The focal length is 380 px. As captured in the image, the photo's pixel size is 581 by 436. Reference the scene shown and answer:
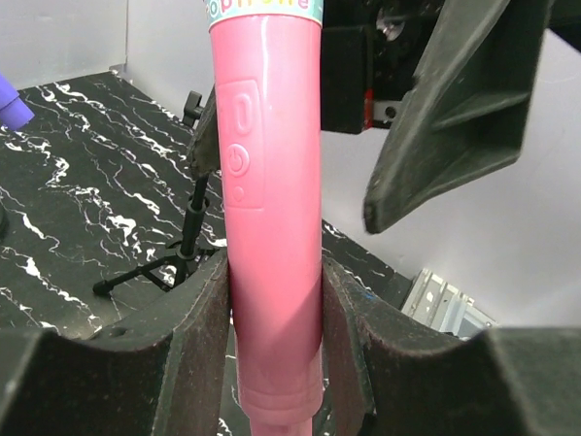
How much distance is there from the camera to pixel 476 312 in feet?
2.081

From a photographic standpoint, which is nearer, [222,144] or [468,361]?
[468,361]

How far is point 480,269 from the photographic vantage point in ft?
1.997

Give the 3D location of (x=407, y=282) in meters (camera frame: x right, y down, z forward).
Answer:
(0.198, 0.109, 0.650)

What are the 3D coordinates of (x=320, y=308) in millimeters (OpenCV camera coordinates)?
(10, 31, 132)

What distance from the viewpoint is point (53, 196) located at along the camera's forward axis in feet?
1.708

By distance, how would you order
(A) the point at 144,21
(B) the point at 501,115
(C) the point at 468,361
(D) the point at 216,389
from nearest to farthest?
(C) the point at 468,361
(D) the point at 216,389
(B) the point at 501,115
(A) the point at 144,21

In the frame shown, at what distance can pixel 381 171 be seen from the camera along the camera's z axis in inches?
4.27

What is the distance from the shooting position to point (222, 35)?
0.113 meters

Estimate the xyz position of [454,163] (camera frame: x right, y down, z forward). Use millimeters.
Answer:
(59, -20, 139)

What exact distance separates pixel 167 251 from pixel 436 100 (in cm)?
35.6

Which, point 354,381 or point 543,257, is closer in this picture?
point 354,381

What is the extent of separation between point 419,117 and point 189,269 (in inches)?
13.58

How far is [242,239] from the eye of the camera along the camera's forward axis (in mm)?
122

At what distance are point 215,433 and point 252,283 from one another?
0.045 m

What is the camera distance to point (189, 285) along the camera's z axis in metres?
0.106

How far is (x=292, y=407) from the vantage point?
0.129 meters

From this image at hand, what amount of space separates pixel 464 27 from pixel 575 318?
0.618m

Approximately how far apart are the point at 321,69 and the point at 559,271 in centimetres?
53.4

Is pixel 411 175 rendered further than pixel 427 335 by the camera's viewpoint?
Yes

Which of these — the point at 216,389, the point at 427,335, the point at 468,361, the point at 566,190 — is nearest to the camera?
the point at 468,361

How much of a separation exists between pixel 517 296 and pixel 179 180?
0.570 meters

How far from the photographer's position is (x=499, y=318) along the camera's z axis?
2.074ft
